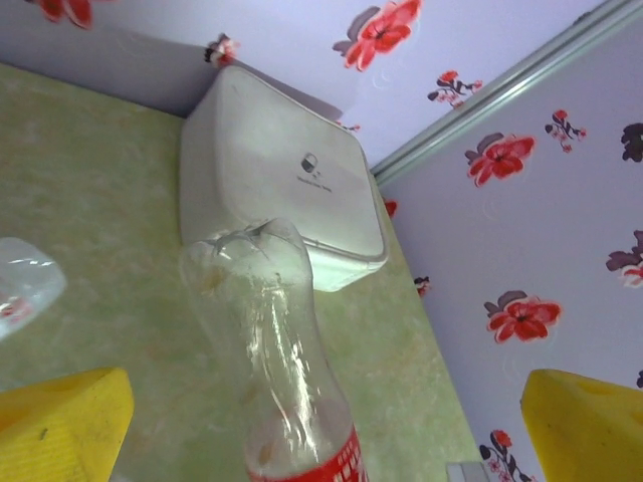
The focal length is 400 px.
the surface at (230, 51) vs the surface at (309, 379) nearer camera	the surface at (309, 379)
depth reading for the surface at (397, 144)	766 millimetres
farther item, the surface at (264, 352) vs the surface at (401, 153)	the surface at (401, 153)
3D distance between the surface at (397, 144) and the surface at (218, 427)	593 millimetres
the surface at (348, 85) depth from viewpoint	572 millimetres
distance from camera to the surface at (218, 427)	359 millimetres
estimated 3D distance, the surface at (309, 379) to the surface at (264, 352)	27 millimetres
